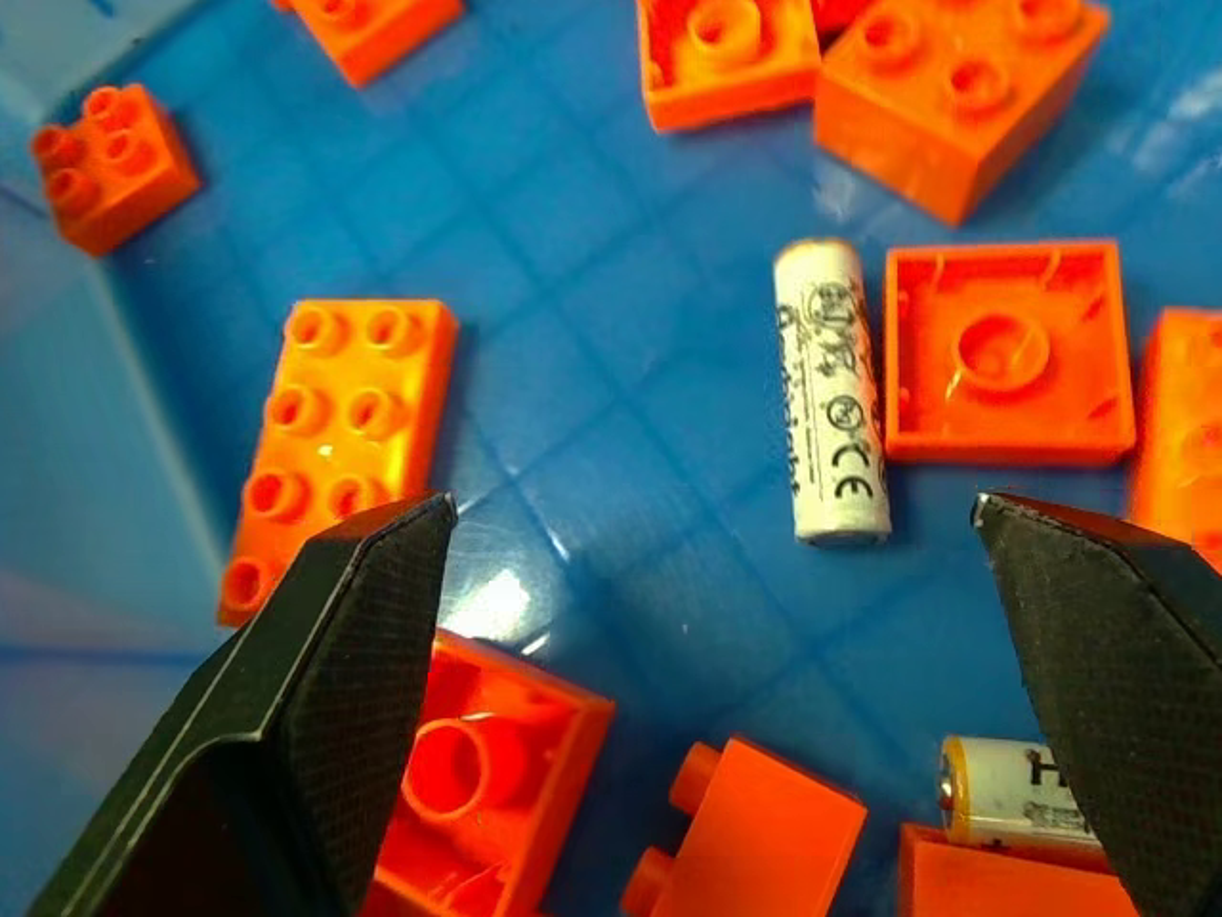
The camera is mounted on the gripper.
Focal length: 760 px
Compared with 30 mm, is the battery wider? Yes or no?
no
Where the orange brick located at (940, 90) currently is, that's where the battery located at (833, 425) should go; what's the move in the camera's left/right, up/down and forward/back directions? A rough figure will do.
right: 21 mm / up: 57 mm / forward: 8 mm
